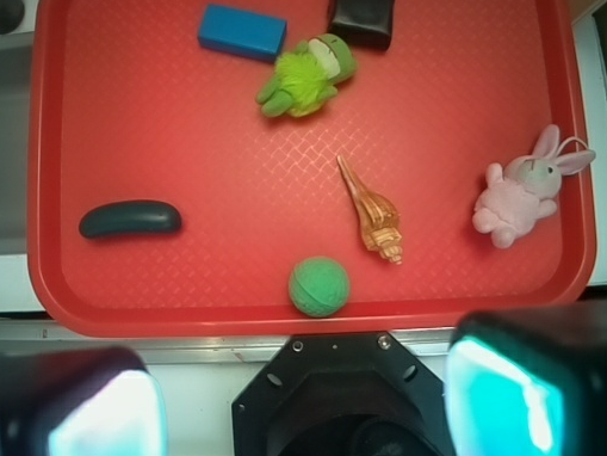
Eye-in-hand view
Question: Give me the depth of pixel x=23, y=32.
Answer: About 31.8 cm

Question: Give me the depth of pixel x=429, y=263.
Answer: About 28.9 cm

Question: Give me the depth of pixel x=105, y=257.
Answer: About 29.0 cm

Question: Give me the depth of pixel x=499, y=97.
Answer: About 29.8 cm

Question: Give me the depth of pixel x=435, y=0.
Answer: About 30.5 cm

